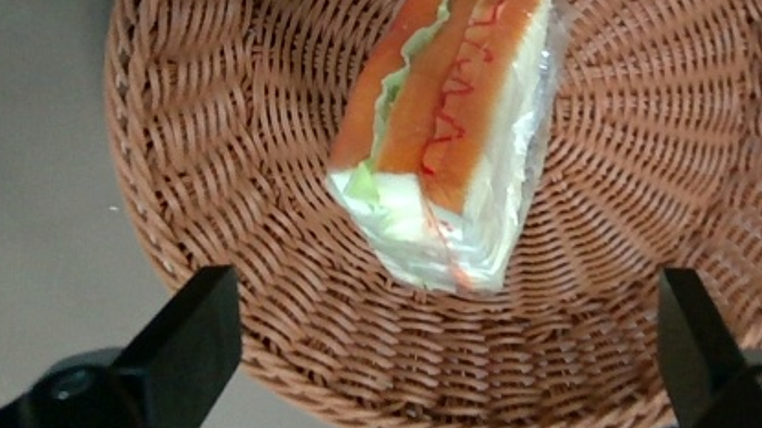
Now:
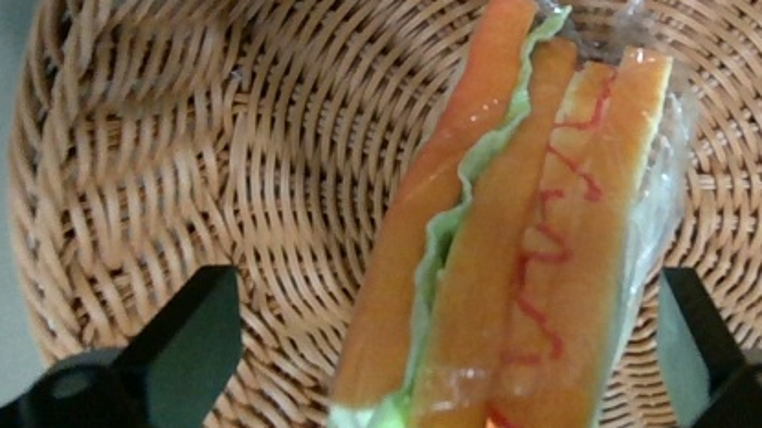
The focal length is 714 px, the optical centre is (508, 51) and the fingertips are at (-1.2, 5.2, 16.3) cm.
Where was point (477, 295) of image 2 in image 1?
[414, 112]
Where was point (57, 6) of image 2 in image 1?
out of view
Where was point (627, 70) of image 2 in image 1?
out of view
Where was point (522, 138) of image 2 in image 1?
[444, 32]
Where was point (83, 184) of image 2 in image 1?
[155, 109]
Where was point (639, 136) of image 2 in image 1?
[522, 25]
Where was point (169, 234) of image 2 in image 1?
[215, 150]
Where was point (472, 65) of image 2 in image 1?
out of view
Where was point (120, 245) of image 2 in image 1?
[183, 155]
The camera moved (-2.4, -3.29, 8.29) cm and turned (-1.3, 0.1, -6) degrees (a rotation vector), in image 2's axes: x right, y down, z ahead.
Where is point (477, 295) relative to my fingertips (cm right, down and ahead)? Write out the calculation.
Match in image 1: (414, 112)
Lens distortion: small
Without the rotation = (414, 112) rotated by (1.3, -0.1, 6) degrees = (408, 86)
Shift in y = 86 - 295 = -209 px
Pixels from centre = 86 - 51 = 35 px
Depth = (focal length * move down - pixels from centre * move ahead) / shift = (714 * (-3.29) - 35 * 8.29) / (-209) = (-2349.06 - 290.15) / (-209) = -2639.21 / (-209) = 12.6 cm
Right of the camera = (x - centre x) * depth / focal length = (477 - 508) * 12.6 / 714 = -0.5 cm
Down from the camera = (y - centre y) * depth / focal length = (295 - 51) * 12.6 / 714 = 4.3 cm
Offset = (right, down, depth) - fingertips = (-0.5, 4.3, 12.6) - (-1.2, 5.2, 16.3) = (0.7, -0.9, -3.7) cm
Would closing now pinch that exact spot? maybe
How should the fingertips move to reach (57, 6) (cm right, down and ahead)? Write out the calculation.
Match in image 1: out of view, so can't triangulate
Depth ≈ 16.6 cm
Right of the camera = (x - centre x) * depth / focal length = (57 - 508) * 16.6 / 714 = -10.5 cm
Down from the camera = (y - centre y) * depth / focal length = (6 - 51) * 16.6 / 714 = -1.0 cm
Offset = (right, down, depth) - fingertips = (-10.5, -1.0, 16.6) - (-1.2, 5.2, 16.3) = (-9.3, -6.2, 0.3) cm
Would closing now pinch that exact spot? no
